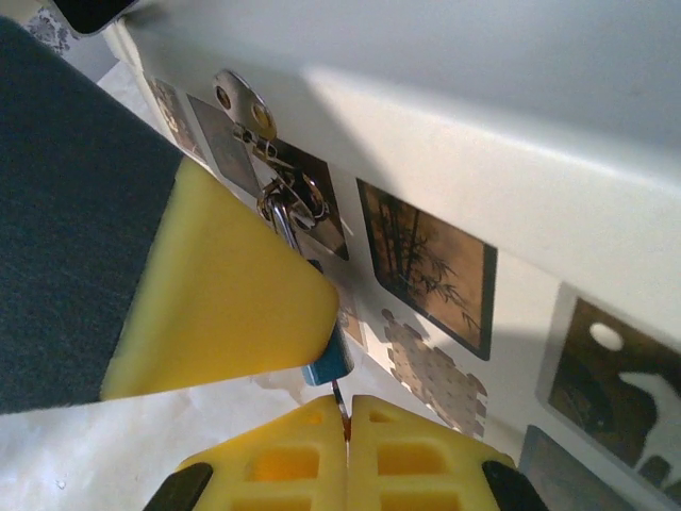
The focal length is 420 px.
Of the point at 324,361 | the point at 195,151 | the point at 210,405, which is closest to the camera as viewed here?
the point at 324,361

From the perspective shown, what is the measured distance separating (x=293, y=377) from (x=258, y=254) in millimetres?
129

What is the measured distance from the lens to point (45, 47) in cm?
5.6

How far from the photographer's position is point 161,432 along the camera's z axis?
194 millimetres

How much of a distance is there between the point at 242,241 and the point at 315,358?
0.027 metres

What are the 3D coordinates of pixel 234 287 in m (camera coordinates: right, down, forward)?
(-0.016, 0.004, 0.062)

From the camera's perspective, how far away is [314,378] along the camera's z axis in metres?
0.083

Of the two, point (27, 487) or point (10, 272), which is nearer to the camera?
point (10, 272)

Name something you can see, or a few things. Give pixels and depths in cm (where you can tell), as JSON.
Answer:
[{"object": "small blue padlock", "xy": [328, 365], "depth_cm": 8.2}, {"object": "spare key", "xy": [241, 102]}, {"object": "thin key", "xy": [339, 398], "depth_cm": 9.0}]

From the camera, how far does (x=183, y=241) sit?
58 mm

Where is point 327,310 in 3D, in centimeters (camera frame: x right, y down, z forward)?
(-0.2, 0.9, 7.5)

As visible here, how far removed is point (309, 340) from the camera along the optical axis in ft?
0.239

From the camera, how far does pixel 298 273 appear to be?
0.070 meters

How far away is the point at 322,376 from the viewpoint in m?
0.083

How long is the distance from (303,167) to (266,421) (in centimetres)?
13.1

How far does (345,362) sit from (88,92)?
63mm

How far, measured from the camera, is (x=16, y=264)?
5.2 centimetres

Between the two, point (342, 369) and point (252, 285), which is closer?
point (252, 285)
